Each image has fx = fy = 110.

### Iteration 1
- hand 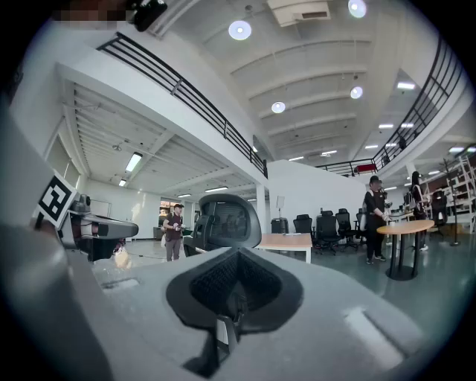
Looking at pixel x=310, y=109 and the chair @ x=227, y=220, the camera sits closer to the chair @ x=227, y=220.

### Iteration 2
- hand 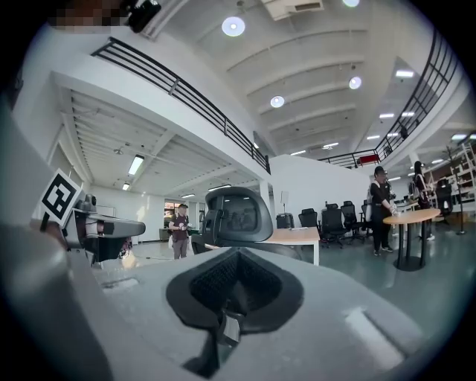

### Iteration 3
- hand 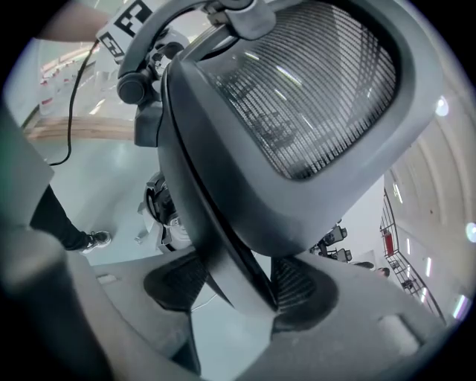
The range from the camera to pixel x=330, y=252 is 7 feet.
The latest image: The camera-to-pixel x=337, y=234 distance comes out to 7 feet.
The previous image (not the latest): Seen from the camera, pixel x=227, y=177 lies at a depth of 13 feet.
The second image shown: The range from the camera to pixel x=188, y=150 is 7 feet.
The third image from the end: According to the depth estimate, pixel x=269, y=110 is 15 feet from the camera.
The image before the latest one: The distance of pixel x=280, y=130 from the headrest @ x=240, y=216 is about 23 feet.
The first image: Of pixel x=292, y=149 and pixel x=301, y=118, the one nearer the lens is pixel x=301, y=118.
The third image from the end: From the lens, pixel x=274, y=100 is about 13 feet away.
